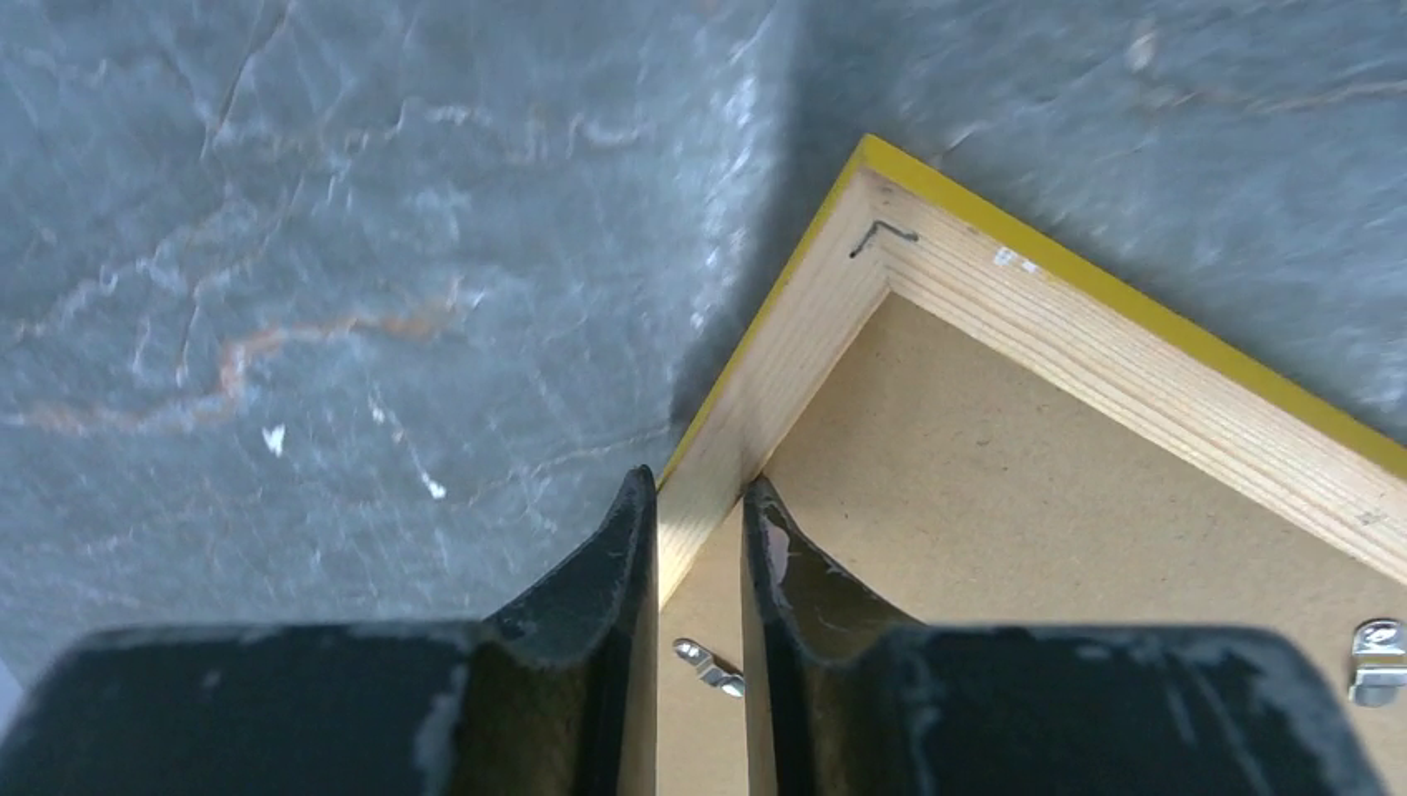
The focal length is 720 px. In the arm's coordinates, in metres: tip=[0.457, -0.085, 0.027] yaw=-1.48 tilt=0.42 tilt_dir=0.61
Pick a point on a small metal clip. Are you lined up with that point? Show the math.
Small metal clip: at (691, 650)
Spot straight below the gripper: (708, 481)
Gap right in the picture ≈ -0.009 m
Gap up in the picture ≈ -0.063 m
Picture right, in the arm's axes = (cos(yaw), sin(yaw)) = (cos(-1.48), sin(-1.48)) = (0.091, -0.996)
Picture up, in the arm's axes = (-sin(yaw), cos(yaw)) = (0.996, 0.091)
Move = gap right × picture right + gap up × picture up = -0.009 × (0.091, -0.996) + (-0.063) × (0.996, 0.091) = (-0.064, 0.003) m
Goal = tip + move = (0.457, -0.085) + (-0.064, 0.003) = (0.393, -0.082) m
Length of the move = √((-0.064)² + 0.003²) = 0.064 m
Lined up (within 0.02 m)? 0.064 ≥ 0.02, so no
